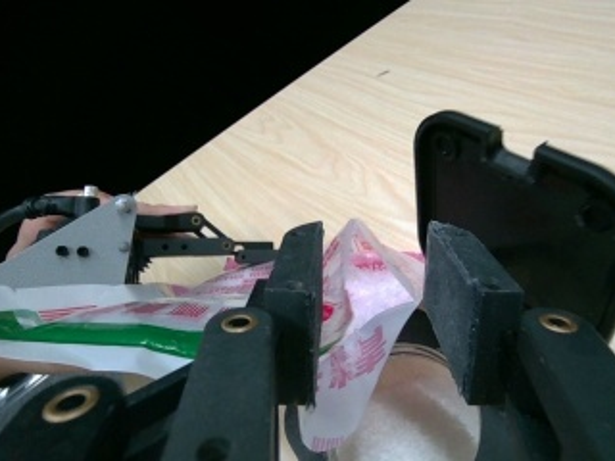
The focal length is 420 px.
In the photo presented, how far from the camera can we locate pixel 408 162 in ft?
1.16

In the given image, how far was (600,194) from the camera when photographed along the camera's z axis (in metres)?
0.09

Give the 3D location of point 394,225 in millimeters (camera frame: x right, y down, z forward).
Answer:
(67, -4, 313)

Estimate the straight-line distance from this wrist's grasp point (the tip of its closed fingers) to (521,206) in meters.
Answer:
0.04

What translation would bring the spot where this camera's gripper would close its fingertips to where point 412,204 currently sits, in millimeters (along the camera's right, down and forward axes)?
(65, -29, 210)

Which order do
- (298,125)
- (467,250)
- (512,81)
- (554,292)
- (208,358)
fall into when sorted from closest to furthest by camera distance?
(208,358) → (467,250) → (554,292) → (512,81) → (298,125)

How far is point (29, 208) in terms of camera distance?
0.23 m

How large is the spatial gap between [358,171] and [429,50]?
0.20 meters

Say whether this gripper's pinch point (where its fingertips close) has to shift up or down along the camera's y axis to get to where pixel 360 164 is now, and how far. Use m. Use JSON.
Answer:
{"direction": "up", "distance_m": 0.069}

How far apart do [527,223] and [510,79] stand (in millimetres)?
328

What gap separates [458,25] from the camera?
18.79 inches

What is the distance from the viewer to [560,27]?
0.40m

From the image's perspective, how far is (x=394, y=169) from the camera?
1.160 feet

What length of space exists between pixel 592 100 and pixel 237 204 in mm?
319

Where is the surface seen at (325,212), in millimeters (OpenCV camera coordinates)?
(16, -15, 352)

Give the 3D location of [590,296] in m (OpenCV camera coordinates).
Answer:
(0.074, 0.017, 0.103)

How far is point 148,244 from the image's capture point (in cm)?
23.7

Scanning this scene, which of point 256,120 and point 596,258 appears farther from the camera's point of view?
point 256,120

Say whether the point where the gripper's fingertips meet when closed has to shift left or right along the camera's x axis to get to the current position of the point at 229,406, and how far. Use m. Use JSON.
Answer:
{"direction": "left", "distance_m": 0.027}

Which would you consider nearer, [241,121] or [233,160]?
[233,160]

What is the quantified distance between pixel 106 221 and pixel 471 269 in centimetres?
18.0

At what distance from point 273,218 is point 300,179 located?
49 millimetres

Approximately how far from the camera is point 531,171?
10.0 centimetres

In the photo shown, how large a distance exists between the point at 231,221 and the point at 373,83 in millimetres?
223

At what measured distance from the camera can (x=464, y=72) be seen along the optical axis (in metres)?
0.41

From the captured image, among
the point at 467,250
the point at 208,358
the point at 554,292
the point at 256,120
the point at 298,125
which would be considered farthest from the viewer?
the point at 256,120

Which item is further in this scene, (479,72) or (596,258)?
(479,72)
